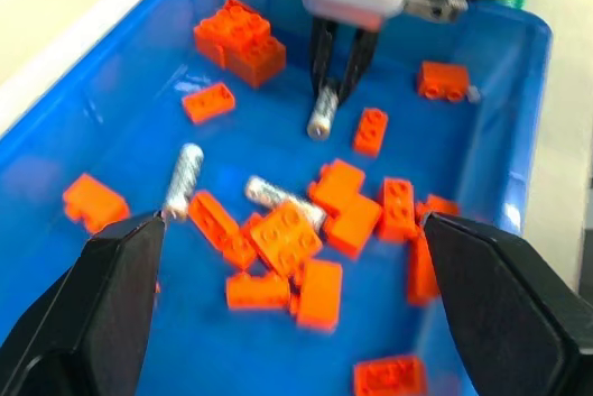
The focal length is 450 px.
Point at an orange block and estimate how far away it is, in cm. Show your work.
Pixel: (92, 202)
Edges: (83, 224), (108, 187)
Apparent size = √((108 − 83)² + (224 − 187)²) = 45 px
True size ≈ 2.4 cm
Depth = focal length × true size ÷ apparent size = 450 × 2.4 ÷ 45 = 24.0 cm
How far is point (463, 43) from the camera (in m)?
0.293
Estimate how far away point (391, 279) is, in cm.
23.5
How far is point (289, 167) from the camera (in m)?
0.272
